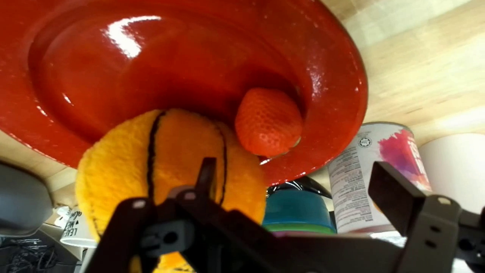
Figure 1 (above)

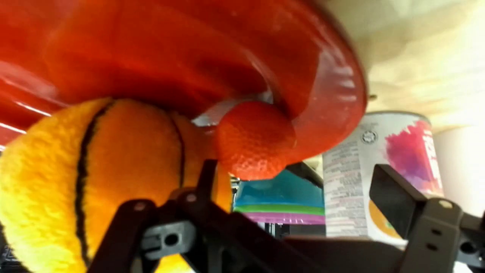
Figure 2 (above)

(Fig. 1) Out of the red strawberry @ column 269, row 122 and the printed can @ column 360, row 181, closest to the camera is the red strawberry.
